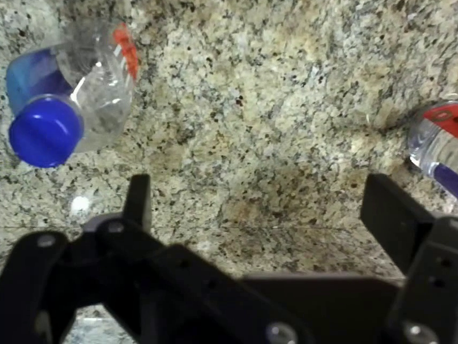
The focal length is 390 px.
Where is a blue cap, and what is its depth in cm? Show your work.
Location: (45, 131)
Edge pixels: (25, 162), (65, 102)
Apparent span = √((65 − 25)² + (162 − 102)²) = 72 px
Physical span ≈ 3.3 cm
Depth = focal length × physical span / apparent span = 390 × 3.3 / 72 = 17.9 cm
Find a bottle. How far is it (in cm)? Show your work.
Location: (70, 79)
Edge pixels: (52, 45), (95, 149)
Apparent span = √((95 − 52)² + (149 − 45)²) = 113 px
Physical span ≈ 6.3 cm
Depth = focal length × physical span / apparent span = 390 × 6.3 / 113 = 21.7 cm
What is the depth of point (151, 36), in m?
0.337
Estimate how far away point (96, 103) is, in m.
0.217
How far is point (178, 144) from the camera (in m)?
0.384
